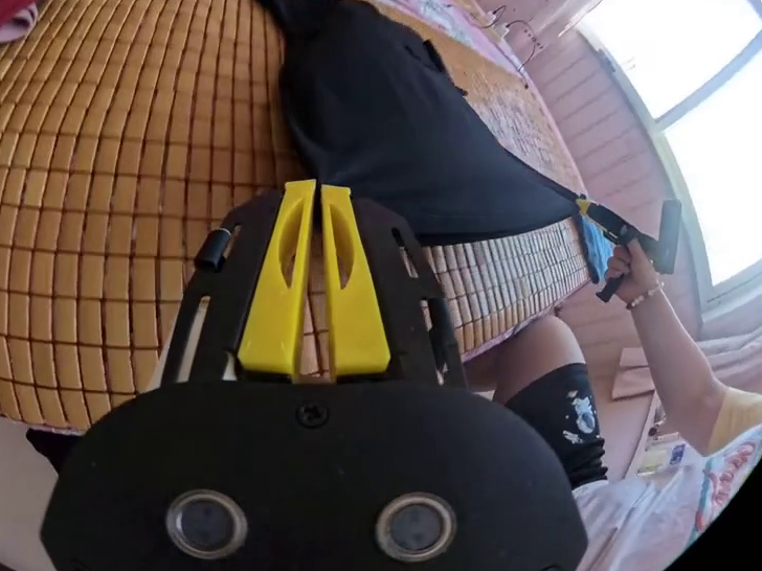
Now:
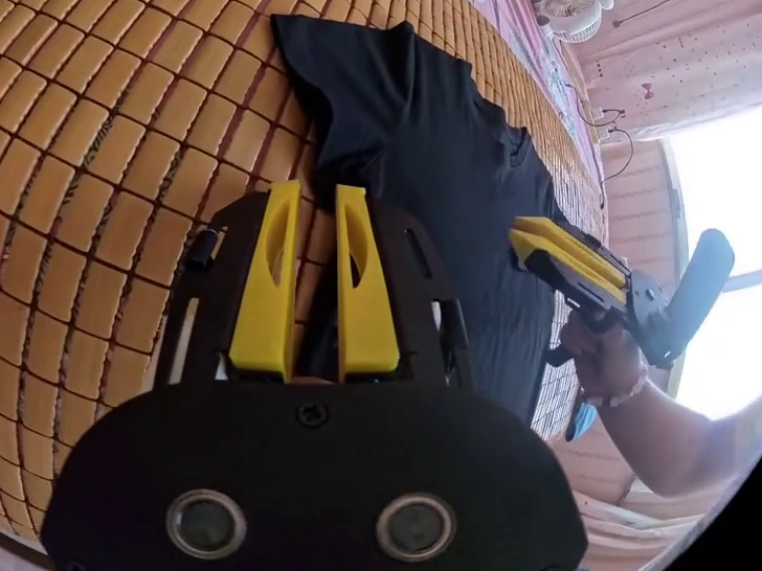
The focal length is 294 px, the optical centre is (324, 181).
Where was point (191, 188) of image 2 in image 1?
[162, 109]
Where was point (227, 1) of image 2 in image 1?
[153, 31]
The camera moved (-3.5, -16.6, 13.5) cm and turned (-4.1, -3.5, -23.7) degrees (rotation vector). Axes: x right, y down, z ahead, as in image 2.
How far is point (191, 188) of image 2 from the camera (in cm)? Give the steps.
Same point in image 1: (162, 109)
Lens distortion: too large to triangulate
Depth by eye ≈ 15.8 cm
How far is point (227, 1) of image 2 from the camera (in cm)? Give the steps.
Same point in image 1: (153, 31)
Lens distortion: too large to triangulate
Depth by eye ≈ 19.1 cm
